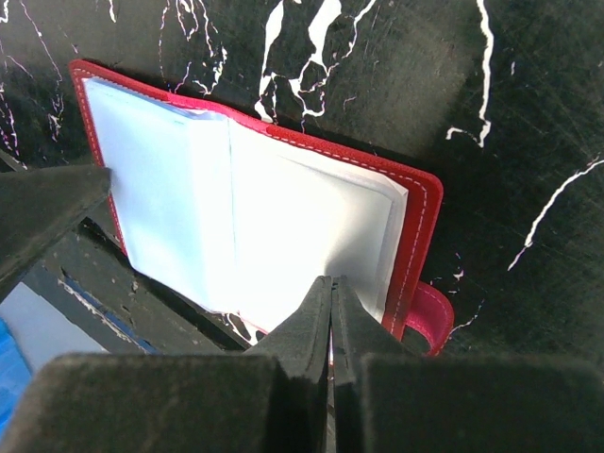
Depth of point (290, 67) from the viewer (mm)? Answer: The depth is 123 millimetres.
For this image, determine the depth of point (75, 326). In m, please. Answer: It's 0.360 metres away.
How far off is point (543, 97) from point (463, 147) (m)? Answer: Estimated: 0.022 metres.
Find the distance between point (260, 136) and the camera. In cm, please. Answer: Approximately 13.8 centimetres.
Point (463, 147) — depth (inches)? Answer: I'd estimate 4.2 inches.
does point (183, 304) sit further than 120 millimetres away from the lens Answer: yes
